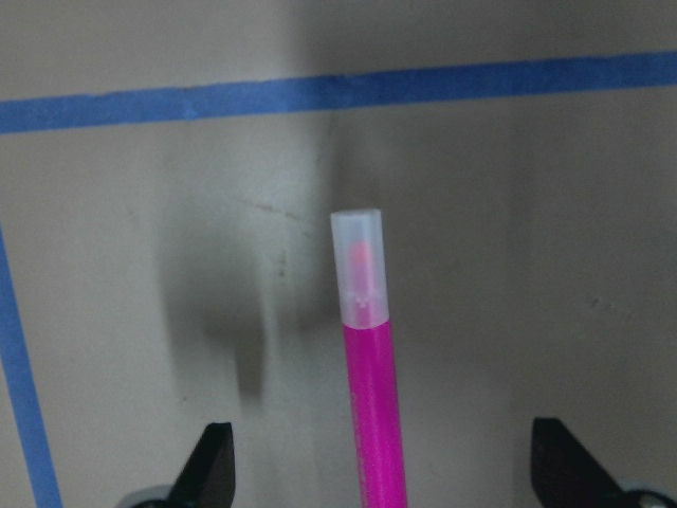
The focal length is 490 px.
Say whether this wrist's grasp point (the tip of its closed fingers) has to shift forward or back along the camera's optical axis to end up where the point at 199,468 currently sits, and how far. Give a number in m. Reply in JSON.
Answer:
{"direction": "back", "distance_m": 0.041}

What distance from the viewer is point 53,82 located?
0.151 metres

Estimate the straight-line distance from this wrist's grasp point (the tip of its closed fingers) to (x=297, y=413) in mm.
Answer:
31

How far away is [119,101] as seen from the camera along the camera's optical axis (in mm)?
152

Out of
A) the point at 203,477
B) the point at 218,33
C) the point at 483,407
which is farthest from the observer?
the point at 483,407

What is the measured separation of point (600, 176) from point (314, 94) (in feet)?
0.307

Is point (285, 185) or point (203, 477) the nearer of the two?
point (203, 477)

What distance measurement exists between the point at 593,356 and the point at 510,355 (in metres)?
0.029

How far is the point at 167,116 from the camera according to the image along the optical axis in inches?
6.03

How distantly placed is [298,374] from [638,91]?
0.464 ft

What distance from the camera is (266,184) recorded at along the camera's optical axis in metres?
0.157

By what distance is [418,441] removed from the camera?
17.5 cm

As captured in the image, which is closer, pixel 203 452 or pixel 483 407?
pixel 203 452

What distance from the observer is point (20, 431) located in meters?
0.177

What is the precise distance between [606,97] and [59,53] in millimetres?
168

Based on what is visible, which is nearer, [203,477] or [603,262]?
[203,477]

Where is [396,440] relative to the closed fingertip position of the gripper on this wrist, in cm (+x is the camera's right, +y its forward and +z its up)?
(0.7, 1.1, -0.7)

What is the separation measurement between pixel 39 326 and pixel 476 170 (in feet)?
0.511

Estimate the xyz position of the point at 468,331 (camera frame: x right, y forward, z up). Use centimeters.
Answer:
(4.3, 16.6, -2.6)

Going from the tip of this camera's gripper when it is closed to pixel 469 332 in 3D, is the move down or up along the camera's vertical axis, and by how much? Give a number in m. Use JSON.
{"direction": "up", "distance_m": 0.031}

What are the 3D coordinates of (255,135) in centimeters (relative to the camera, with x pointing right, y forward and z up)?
(-2.7, 15.4, 3.8)

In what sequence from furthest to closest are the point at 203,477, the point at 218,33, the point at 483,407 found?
the point at 483,407 → the point at 218,33 → the point at 203,477

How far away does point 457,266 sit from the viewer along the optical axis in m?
0.162

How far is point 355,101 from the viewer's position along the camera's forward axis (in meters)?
0.151

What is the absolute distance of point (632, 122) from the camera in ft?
0.497

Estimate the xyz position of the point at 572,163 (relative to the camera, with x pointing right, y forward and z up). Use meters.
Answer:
(0.073, 0.154, 0.029)

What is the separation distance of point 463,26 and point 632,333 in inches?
4.52
